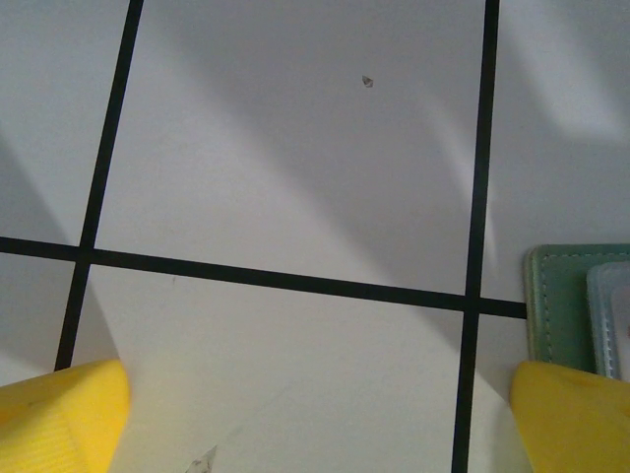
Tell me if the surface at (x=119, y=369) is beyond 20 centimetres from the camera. no
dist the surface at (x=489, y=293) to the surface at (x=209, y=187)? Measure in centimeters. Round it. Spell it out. eight centimetres
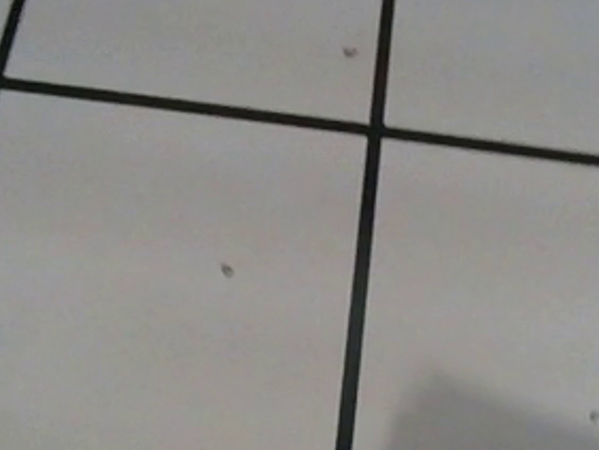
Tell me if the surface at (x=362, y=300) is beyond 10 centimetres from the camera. yes
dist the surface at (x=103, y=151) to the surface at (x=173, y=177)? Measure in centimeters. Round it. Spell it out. two centimetres
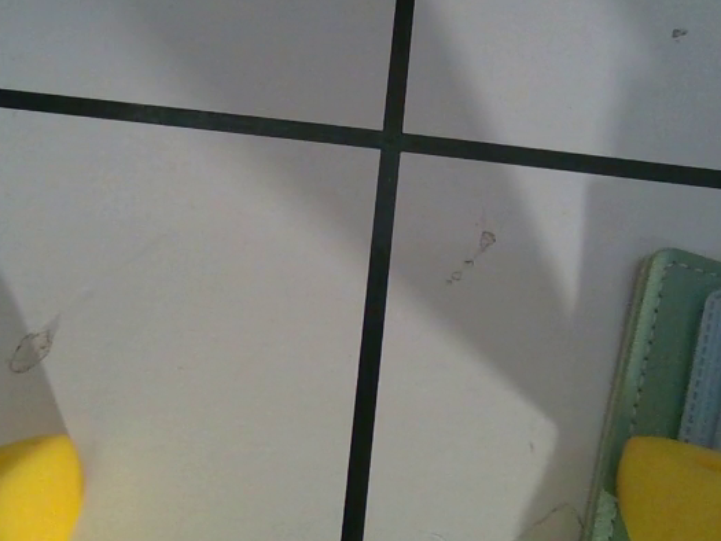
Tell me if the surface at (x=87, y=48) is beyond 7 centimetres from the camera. yes
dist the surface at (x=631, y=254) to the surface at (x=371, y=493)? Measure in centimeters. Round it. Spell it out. seven centimetres
